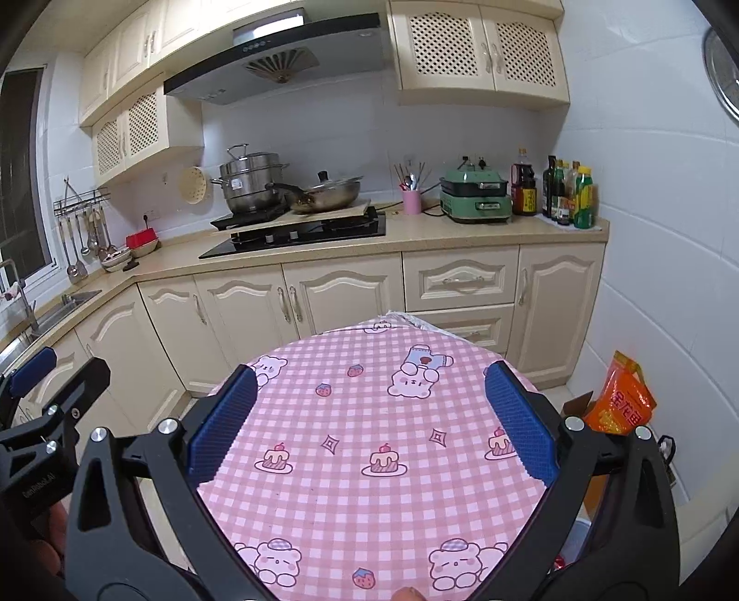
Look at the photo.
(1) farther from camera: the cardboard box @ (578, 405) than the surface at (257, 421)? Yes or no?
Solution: yes
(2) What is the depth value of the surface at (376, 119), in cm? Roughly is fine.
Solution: Somewhere near 122cm.
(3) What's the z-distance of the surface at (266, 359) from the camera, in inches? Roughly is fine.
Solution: It's roughly 21in from the lens.
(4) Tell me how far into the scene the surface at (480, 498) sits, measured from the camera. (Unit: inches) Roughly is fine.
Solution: Looks like 9in.
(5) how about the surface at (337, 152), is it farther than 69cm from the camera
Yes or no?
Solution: yes
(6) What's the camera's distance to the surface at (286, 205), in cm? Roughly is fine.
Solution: 120cm or so.
